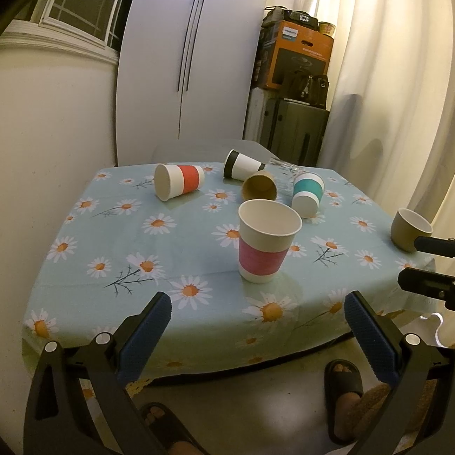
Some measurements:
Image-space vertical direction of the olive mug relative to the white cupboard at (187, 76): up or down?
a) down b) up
a
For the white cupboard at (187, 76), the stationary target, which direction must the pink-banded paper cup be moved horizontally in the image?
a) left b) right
a
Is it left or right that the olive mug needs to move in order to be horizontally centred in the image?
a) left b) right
a
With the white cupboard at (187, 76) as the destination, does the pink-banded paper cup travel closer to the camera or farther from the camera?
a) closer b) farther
b
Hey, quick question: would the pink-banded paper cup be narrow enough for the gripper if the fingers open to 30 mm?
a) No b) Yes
a
